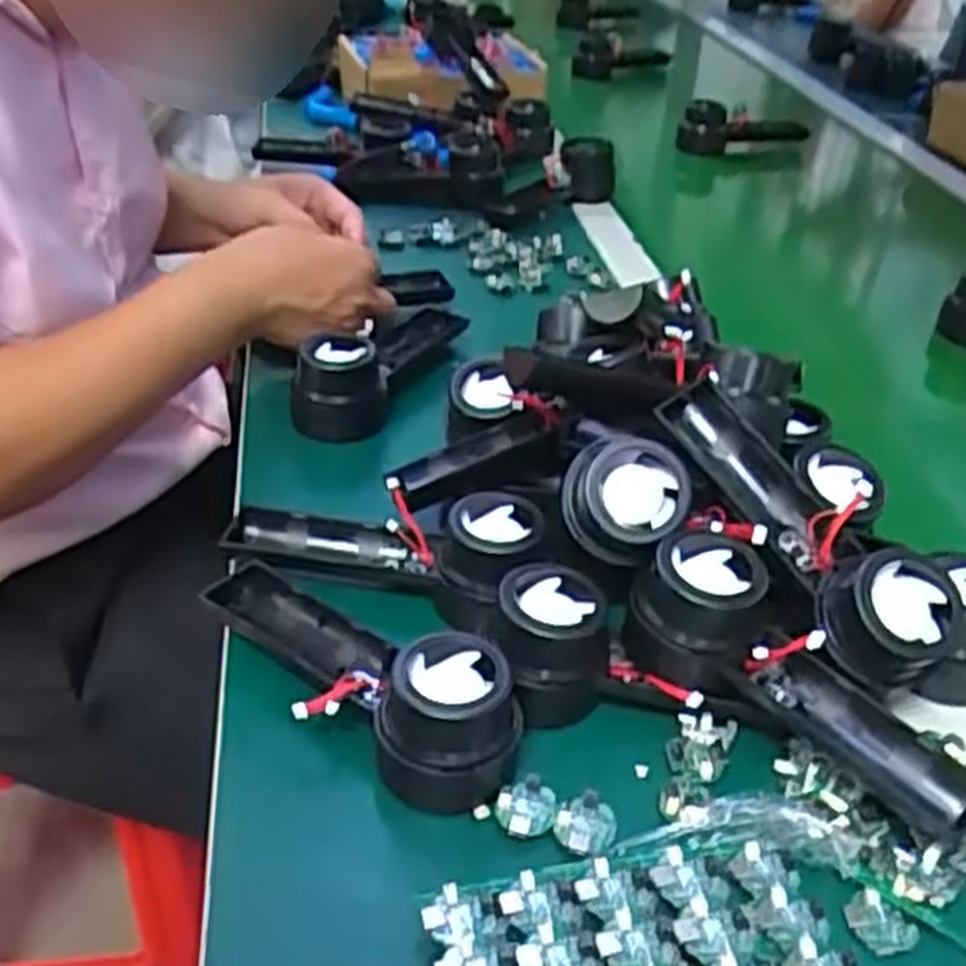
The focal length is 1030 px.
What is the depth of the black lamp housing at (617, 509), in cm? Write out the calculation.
Edges: (626, 436), (626, 568)
Actual size ~ 6.0 cm
Size in pixels = 568 - 436 = 132 px
Depth = focal length * actual size / size in pixels = 1030 * 6.0 / 132 = 46.8 cm
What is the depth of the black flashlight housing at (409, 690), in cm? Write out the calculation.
Edges: (241, 565), (502, 789)
Actual size ~ 14.8 cm
Size in pixels = sqrt((502 - 241)**2 + (789 - 565)**2) = 344 px
Depth = focal length * actual size / size in pixels = 1030 * 14.8 / 344 = 44.3 cm
